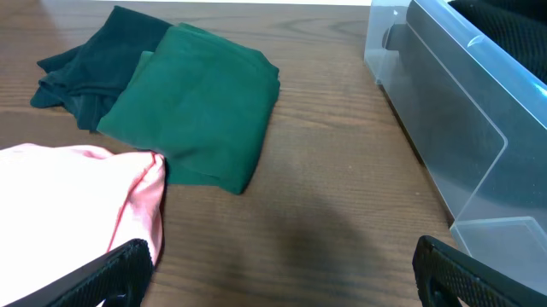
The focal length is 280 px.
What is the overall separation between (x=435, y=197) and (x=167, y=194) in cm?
24.5

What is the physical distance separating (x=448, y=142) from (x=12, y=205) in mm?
321

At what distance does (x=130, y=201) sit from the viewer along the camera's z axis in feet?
0.678

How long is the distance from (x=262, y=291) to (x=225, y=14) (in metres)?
0.481

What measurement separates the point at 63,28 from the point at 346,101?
0.504 m

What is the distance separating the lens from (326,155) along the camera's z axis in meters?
0.285

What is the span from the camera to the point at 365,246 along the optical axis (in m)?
0.222

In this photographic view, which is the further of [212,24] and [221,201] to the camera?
[212,24]

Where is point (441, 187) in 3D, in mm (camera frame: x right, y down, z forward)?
(141, 28, 234)

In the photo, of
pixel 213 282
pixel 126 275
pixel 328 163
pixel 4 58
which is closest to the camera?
pixel 126 275

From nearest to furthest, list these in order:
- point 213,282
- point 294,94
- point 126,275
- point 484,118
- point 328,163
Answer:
point 126,275 → point 484,118 → point 213,282 → point 328,163 → point 294,94

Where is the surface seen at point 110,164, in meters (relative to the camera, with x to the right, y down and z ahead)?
(-0.132, 0.008, 0.221)

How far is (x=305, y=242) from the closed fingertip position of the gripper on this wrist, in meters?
0.137

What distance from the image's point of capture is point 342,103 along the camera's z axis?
339mm

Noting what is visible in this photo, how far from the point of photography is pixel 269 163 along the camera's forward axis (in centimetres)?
27.8

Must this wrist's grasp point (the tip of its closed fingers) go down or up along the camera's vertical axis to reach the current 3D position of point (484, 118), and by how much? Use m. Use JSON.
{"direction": "up", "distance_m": 0.056}

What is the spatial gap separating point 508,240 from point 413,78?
151mm

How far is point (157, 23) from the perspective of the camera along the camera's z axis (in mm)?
394

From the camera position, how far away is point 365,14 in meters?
0.507

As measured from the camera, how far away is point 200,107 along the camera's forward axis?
0.798 ft

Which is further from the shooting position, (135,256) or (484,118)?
(484,118)

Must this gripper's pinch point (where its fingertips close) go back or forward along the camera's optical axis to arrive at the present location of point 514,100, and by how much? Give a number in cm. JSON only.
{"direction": "forward", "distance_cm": 4.7}

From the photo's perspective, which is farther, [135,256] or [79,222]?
[79,222]

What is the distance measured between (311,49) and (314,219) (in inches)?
11.33

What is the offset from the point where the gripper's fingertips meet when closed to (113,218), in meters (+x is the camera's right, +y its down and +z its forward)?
(-0.111, 0.011, 0.094)

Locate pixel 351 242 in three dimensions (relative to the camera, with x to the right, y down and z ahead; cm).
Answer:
(6.2, 7.2, 22.4)

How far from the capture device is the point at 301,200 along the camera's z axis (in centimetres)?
25.1
